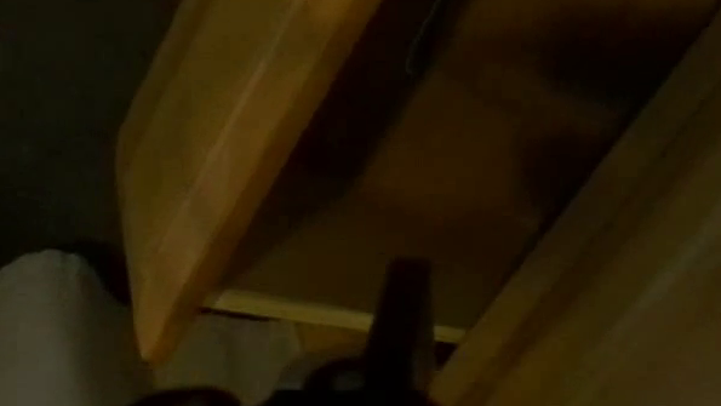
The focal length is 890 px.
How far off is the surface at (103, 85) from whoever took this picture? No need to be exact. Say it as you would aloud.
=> One hundred sixteen centimetres
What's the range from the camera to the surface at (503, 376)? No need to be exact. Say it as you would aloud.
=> Thirty-four centimetres
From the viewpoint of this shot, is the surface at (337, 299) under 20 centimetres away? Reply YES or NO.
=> NO
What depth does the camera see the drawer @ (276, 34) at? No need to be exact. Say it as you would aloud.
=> Thirty-five centimetres
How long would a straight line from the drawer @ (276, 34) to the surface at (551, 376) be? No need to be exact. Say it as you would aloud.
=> Seventeen centimetres
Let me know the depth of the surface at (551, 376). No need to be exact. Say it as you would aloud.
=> Thirty-one centimetres
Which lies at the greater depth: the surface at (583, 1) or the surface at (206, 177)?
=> The surface at (583, 1)
